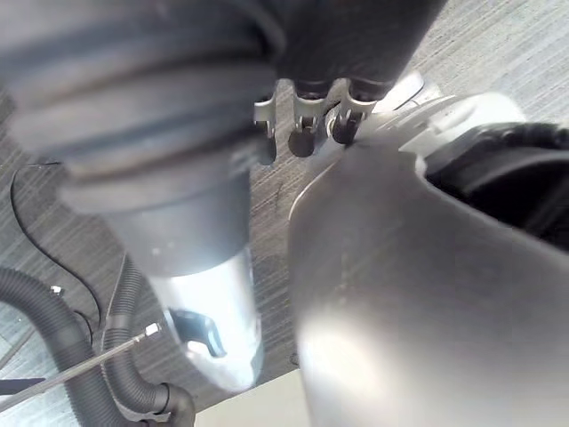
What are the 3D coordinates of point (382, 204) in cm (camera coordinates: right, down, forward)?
(4.2, -0.8, 10.5)

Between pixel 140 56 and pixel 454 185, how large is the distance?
11.2 cm

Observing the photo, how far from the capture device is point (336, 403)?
68 mm

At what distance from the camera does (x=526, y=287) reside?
0.057m

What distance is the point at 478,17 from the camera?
1.571 feet

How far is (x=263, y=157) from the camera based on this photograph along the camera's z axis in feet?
0.201

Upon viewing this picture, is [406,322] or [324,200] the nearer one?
[406,322]

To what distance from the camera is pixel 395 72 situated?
74mm

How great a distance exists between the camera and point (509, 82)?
0.504 metres

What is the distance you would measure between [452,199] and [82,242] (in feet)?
3.024

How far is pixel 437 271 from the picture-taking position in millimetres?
70

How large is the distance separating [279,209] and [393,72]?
588mm

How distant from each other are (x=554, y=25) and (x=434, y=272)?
0.717 meters

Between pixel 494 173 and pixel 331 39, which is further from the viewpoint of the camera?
pixel 494 173

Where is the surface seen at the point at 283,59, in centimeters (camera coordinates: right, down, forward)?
(0.2, -3.8, 6.2)

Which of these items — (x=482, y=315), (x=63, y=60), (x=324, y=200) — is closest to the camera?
(x=63, y=60)

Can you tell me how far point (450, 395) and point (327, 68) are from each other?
77mm

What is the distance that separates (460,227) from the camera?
0.075 meters

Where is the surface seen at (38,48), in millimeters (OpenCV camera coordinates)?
(-29, -22, 32)

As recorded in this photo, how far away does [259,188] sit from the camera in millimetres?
651

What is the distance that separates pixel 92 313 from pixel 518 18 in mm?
1274

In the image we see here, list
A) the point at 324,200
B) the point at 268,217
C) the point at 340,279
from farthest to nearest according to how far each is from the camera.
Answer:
the point at 268,217
the point at 324,200
the point at 340,279

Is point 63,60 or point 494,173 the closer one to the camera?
point 63,60
